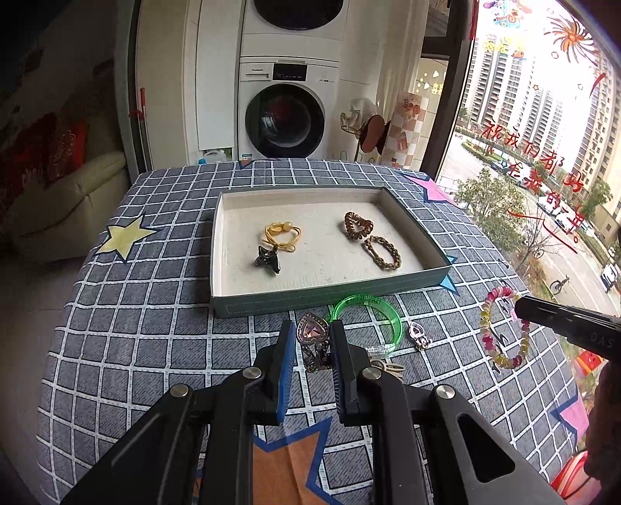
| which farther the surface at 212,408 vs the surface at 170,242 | The surface at 170,242 |
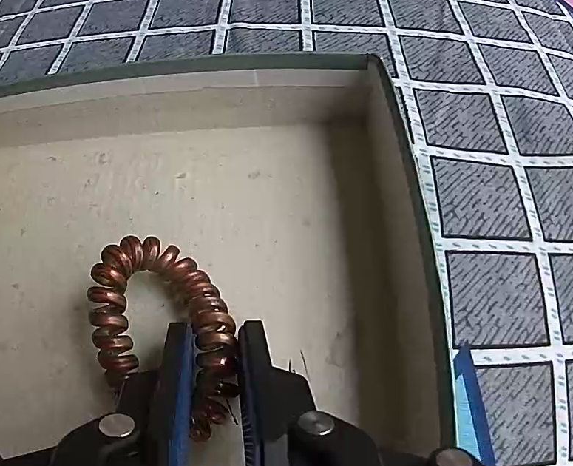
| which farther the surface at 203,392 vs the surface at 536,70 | The surface at 536,70 |
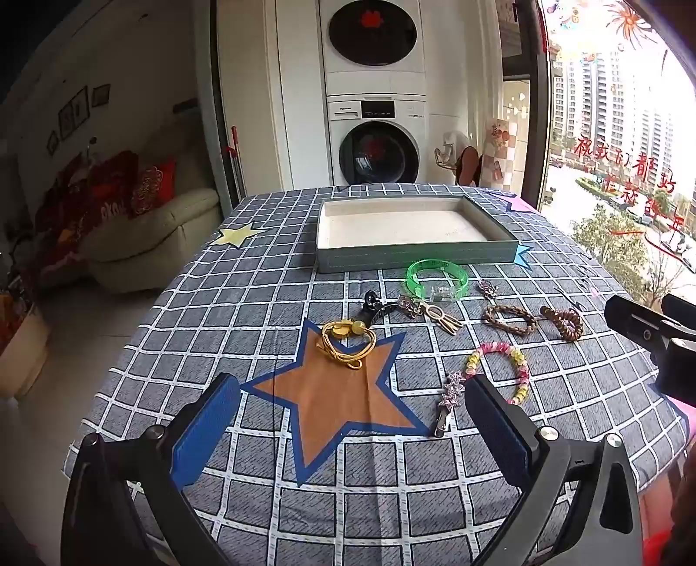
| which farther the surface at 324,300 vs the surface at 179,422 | The surface at 324,300 |
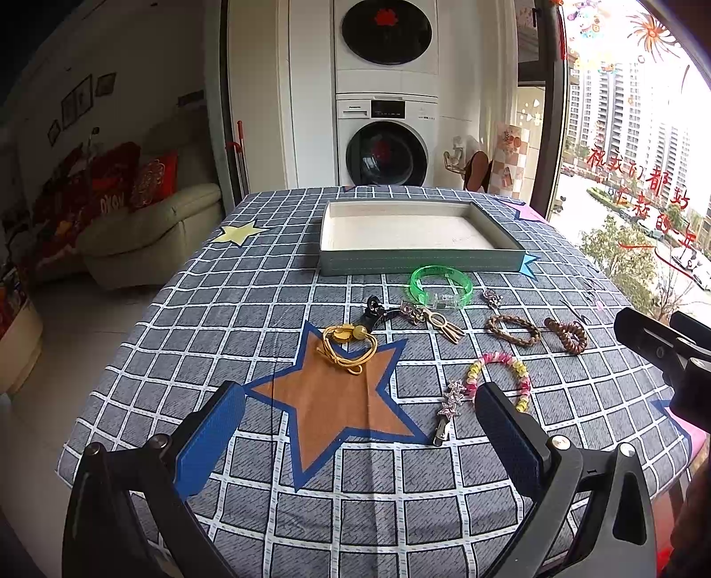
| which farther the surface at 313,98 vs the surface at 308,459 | The surface at 313,98 |
